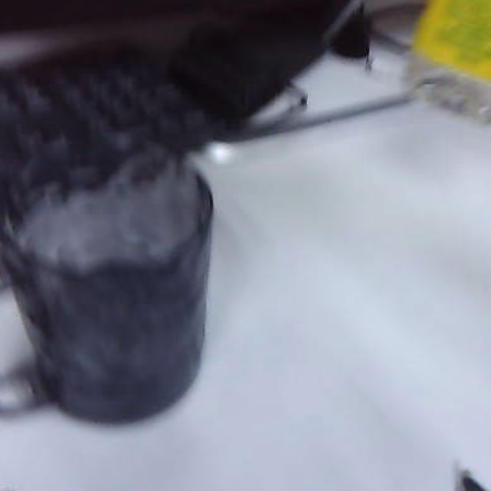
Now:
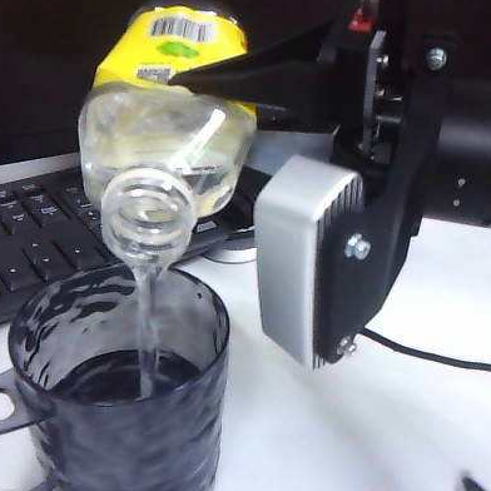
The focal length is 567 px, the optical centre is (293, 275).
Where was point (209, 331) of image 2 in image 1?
[192, 211]
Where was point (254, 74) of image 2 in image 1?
out of view
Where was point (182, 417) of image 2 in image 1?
[165, 291]
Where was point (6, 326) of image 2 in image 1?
out of view
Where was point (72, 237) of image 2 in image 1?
[57, 121]
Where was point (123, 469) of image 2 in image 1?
[108, 338]
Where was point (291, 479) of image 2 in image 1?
[273, 361]
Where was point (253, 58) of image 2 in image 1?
out of view
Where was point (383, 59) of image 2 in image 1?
out of view
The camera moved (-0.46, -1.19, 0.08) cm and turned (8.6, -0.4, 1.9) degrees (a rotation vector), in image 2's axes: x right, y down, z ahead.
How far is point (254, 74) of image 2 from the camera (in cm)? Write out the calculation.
Match in image 1: out of view, so can't triangulate
Depth by eye ~ 20.9 cm
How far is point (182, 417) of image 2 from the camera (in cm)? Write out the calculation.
Match in image 1: (165, 291)
Lens distortion: small
With the camera's turn undone = (165, 291) rotated by (-8.6, 0.4, -1.9) degrees = (169, 381)
Shift in y = 381 - 417 = -36 px
Pixels from centre = 381 - 275 = 106 px
Depth = (focal length * move down - pixels from centre * move ahead) / shift = (567 * (-1.19) - 106 * 0.08) / (-36) = (-674.73 - 8.48) / (-36) = -683.21 / (-36) = 19.0 cm
